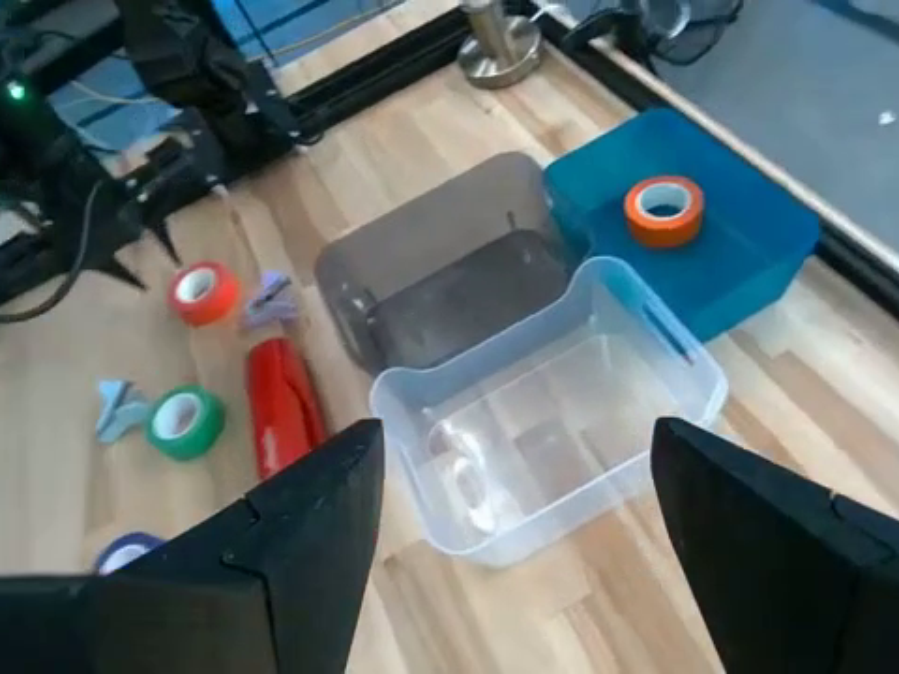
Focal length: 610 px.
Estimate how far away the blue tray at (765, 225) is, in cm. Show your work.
Physical size ≈ 19.8 cm
Edges: (576, 150), (780, 293)
Size in the image = √((780 - 576)² + (293 - 150)²) = 249 px
Depth = focal length · physical size / size in the image = 610 · 19.8 / 249 = 48.5 cm
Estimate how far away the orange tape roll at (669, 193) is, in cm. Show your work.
Physical size ≈ 6.1 cm
Edges: (626, 211), (703, 211)
Size in the image = 703 - 626 = 77 px
Depth = focal length · physical size / size in the image = 610 · 6.1 / 77 = 48.3 cm
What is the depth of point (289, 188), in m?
0.683
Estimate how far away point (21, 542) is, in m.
0.511
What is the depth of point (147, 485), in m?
0.510
